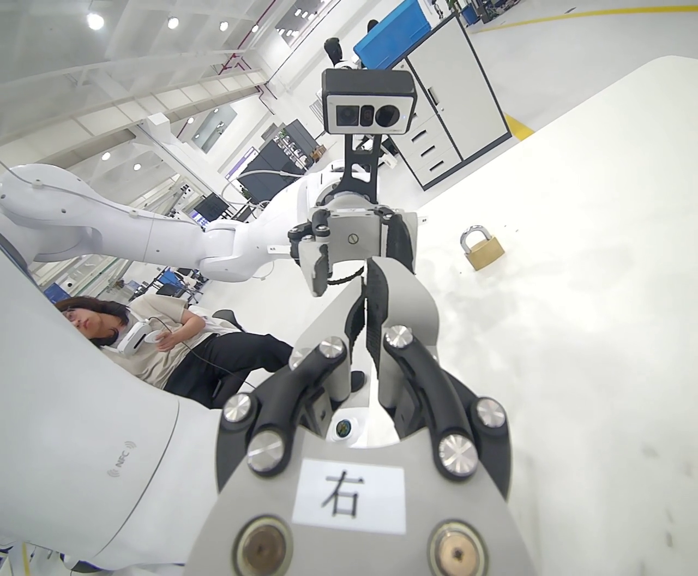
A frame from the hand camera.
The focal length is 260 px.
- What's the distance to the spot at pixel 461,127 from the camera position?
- ~1.855 metres
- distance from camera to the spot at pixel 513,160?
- ~0.457 metres
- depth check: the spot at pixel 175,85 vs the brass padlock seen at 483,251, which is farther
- the spot at pixel 175,85
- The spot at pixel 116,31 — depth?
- ~2.973 metres
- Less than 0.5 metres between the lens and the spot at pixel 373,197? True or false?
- true
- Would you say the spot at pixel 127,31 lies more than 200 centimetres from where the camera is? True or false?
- true
